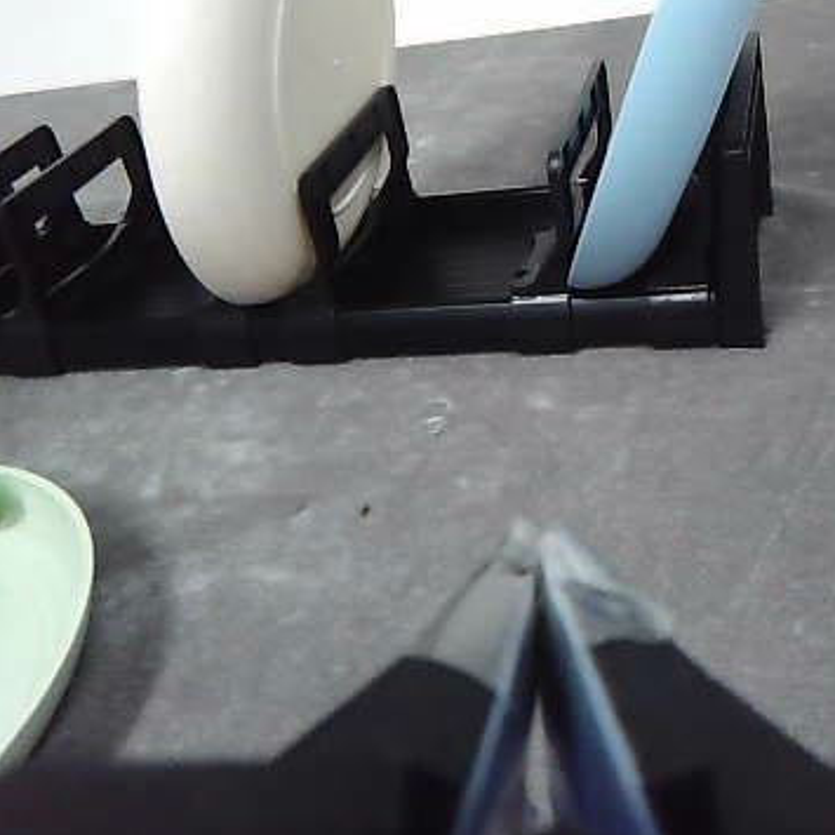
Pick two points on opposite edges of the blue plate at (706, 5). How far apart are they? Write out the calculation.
True span ~ 2.7 cm
Opposite edges: (649, 26), (735, 56)
Span in the image = sqrt((735 - 649)**2 + (56 - 26)**2) = 91 px
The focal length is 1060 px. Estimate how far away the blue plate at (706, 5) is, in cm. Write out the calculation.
Distance from the camera = focal length * true span / span in the image = 1060 * 2.7 / 91 = 31.5 cm
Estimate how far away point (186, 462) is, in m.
0.388
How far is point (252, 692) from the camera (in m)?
0.290
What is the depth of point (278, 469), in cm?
37.3
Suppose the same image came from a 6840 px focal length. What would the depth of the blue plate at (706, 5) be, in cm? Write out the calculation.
Distance from the camera = focal length * true span / span in the image = 6840 * 2.7 / 91 = 202.9 cm
